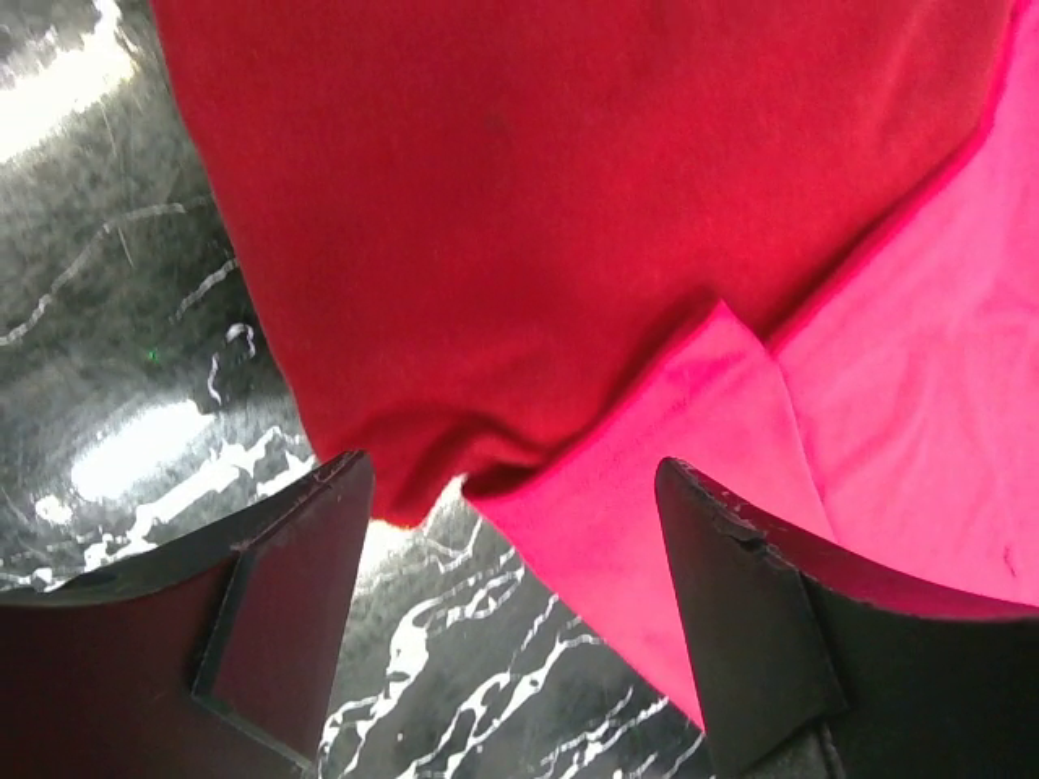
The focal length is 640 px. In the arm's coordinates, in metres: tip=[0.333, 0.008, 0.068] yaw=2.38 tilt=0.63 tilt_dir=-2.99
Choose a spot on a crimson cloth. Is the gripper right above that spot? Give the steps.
Crimson cloth: pixel (484, 202)
Where the gripper would land: (465, 422)
Gap right in the image ~ 0.009 m
Gap up in the image ~ 0.058 m
Image right, in the arm's axes = (cos(yaw), sin(yaw)) = (cos(2.38), sin(2.38)) = (-0.724, 0.690)
Image up, in the arm's axes = (-sin(yaw), cos(yaw)) = (-0.690, -0.724)
Move = gap right * image right + gap up * image up = 0.009 * (-0.724, 0.690) + 0.058 * (-0.690, -0.724) = (-0.047, -0.036) m
New position = tip + move = (0.333, 0.008) + (-0.047, -0.036) = (0.286, -0.028) m
Distance to move = sqrt((-0.047)**2 + (-0.036)**2) = 0.059 m
Lined up (within 0.02 m)? 0.059 >= 0.02, so no
